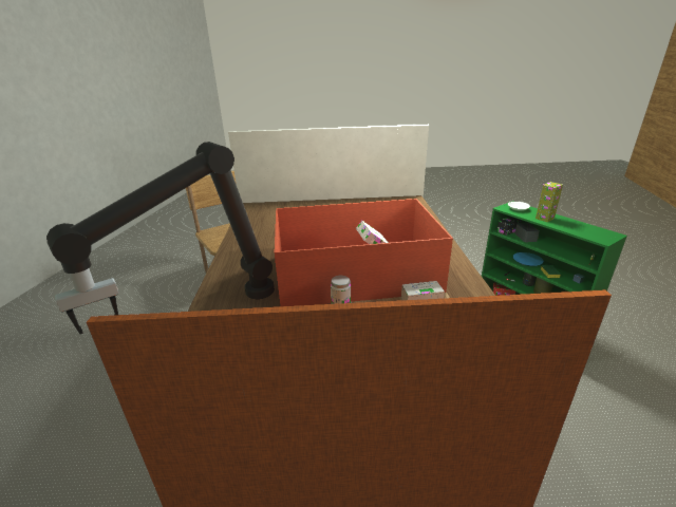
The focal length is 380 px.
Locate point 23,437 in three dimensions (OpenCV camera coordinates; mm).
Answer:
(-1501, 880, 1824)

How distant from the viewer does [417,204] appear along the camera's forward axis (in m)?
1.620

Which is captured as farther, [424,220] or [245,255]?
[424,220]

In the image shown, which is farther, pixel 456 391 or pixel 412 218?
pixel 412 218

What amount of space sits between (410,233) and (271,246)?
0.634m

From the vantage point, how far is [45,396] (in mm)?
2044

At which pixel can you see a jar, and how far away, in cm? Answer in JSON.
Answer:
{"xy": [340, 289], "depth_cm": 122.3}

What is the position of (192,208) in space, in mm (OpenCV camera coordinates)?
(-1018, -315, 2679)

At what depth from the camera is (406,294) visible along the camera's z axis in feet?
4.146

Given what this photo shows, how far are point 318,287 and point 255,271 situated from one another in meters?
0.228

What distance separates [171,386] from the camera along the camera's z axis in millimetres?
883

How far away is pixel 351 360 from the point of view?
2.874 feet

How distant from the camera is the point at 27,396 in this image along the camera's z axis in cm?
204.7

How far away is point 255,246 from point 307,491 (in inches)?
30.17

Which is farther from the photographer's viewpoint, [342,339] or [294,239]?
[294,239]

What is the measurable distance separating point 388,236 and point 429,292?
0.499 metres

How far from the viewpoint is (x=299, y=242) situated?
1.663m

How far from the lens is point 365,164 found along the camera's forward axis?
2.223m
